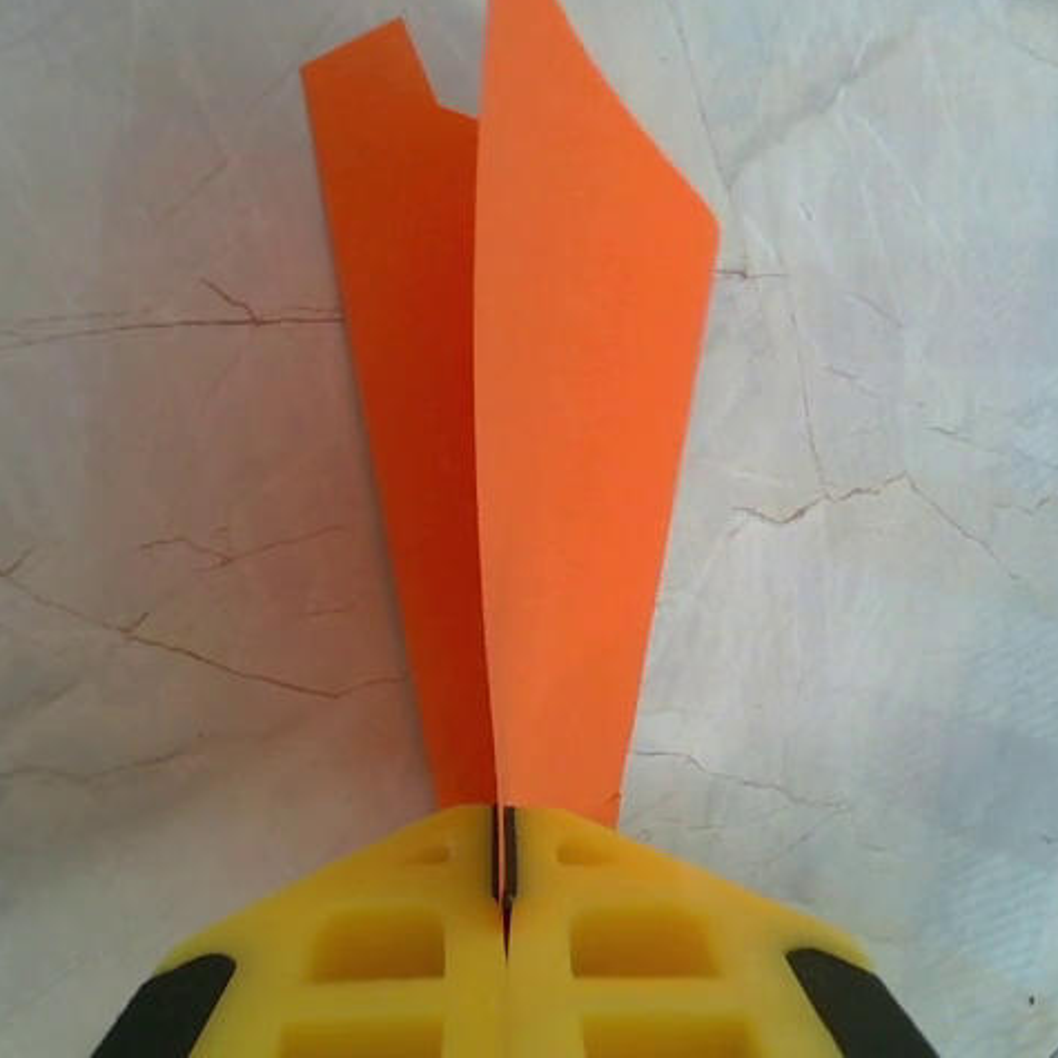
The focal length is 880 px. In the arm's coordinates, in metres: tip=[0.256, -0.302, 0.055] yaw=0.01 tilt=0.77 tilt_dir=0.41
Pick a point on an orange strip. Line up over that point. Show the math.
Orange strip: at (593, 266)
Spot straight below the gripper: (323, 746)
Gap right in the picture ≈ 0.038 m
Gap up in the picture ≈ 0.065 m
Picture right, in the arm's axes = (cos(yaw), sin(yaw)) = (cos(0.01), sin(0.01)) = (1.000, 0.010)
Picture up, in the arm's axes = (-sin(yaw), cos(yaw)) = (-0.010, 1.000)
Move = gap right × picture right + gap up × picture up = 0.038 × (1.000, 0.010) + 0.065 × (-0.010, 1.000) = (0.037, 0.065) m
New position = tip + move = (0.256, -0.302) + (0.037, 0.065) = (0.293, -0.237) m
Distance to move = √(0.037² + 0.065²) = 0.075 m
Lined up before moving (within 0.02 m)? 0.075 ≥ 0.02, so no
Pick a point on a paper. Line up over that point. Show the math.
Paper: at (524, 288)
Spot straight below the gripper: (323, 746)
Gap right in the picture ≈ 0.026 m
Gap up in the picture ≈ 0.062 m
Picture right, in the arm's axes = (cos(yaw), sin(yaw)) = (cos(0.01), sin(0.01)) = (1.000, 0.010)
Picture up, in the arm's axes = (-sin(yaw), cos(yaw)) = (-0.010, 1.000)
Move = gap right × picture right + gap up × picture up = 0.026 × (1.000, 0.010) + 0.062 × (-0.010, 1.000) = (0.025, 0.062) m
New position = tip + move = (0.256, -0.302) + (0.025, 0.062) = (0.281, -0.240) m
Distance to move = √(0.025² + 0.062²) = 0.067 m
Lined up before moving (within 0.02 m)? 0.067 ≥ 0.02, so no
